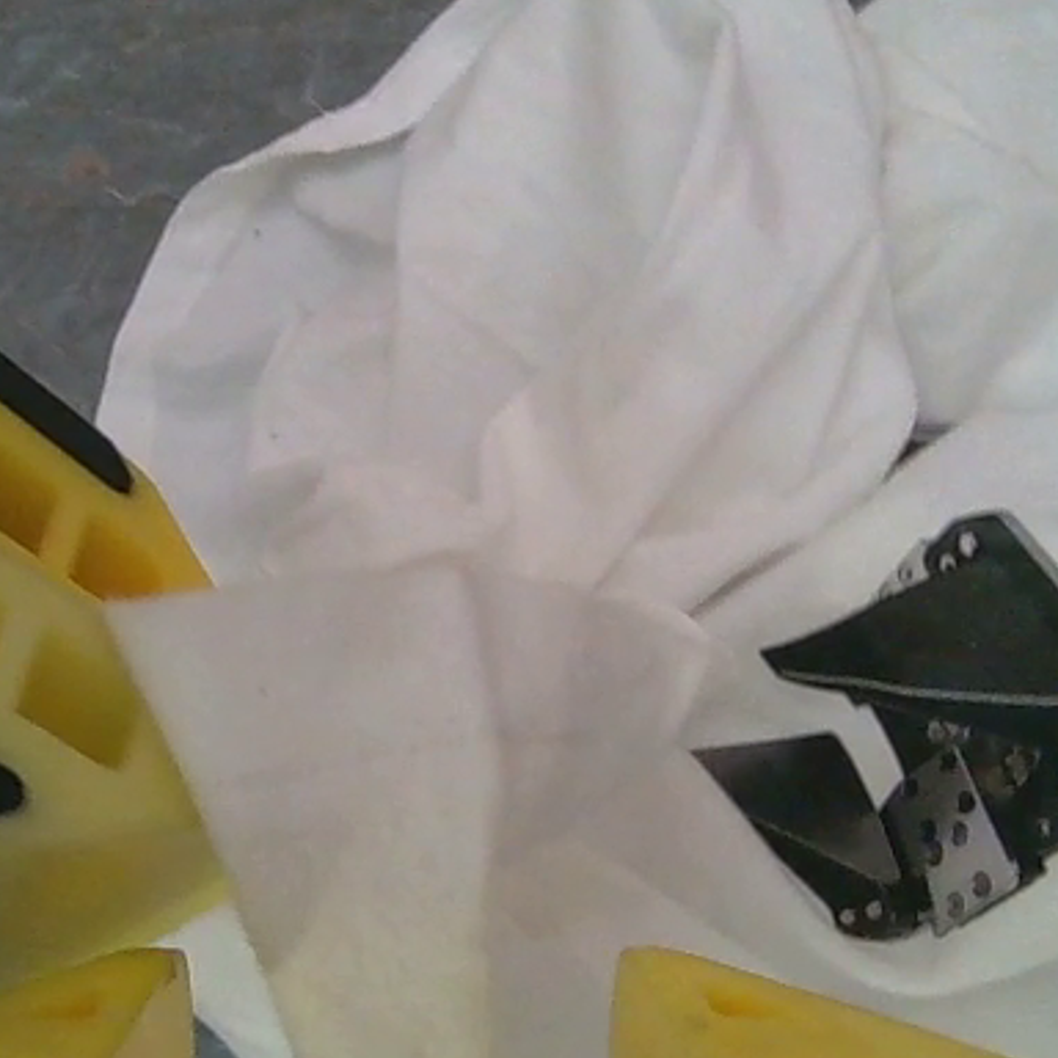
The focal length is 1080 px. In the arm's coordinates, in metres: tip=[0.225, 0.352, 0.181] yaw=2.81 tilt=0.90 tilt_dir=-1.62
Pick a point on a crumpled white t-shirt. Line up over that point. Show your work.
Crumpled white t-shirt: at (555, 301)
Going straight down, the gripper lands at: (404, 999)
Offset right in the image ≈ -0.001 m
Offset up in the image ≈ 0.150 m
Image right, in the arm's axes = (cos(yaw), sin(yaw)) = (cos(2.81), sin(2.81)) = (-0.946, 0.326)
Image up, in the arm's axes = (-sin(yaw), cos(yaw)) = (-0.326, -0.946)
Move = offset right · image right + offset up · image up = -0.001 · (-0.946, 0.326) + 0.150 · (-0.326, -0.946) = (-0.048, -0.142) m
Target = tip + move = (0.225, 0.352) + (-0.048, -0.142) = (0.177, 0.210) m
Distance to move = √((-0.048)² + (-0.142)²) = 0.150 m
Lined up before the move (within 0.02 m)? 0.150 ≥ 0.02, so no
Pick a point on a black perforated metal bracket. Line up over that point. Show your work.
Black perforated metal bracket: at (968, 728)
Going straight down, the gripper lands at: (404, 999)
Offset right in the image ≈ 0.064 m
Offset up in the image ≈ 0.045 m
Image right, in the arm's axes = (cos(yaw), sin(yaw)) = (cos(2.81), sin(2.81)) = (-0.946, 0.326)
Image up, in the arm's axes = (-sin(yaw), cos(yaw)) = (-0.326, -0.946)
Move = offset right · image right + offset up · image up = 0.064 · (-0.946, 0.326) + 0.045 · (-0.326, -0.946) = (-0.075, -0.022) m
Target = tip + move = (0.225, 0.352) + (-0.075, -0.022) = (0.150, 0.330) m
Distance to move = √((-0.075)² + (-0.022)²) = 0.078 m
Lined up before the move (within 0.02 m)? 0.078 ≥ 0.02, so no
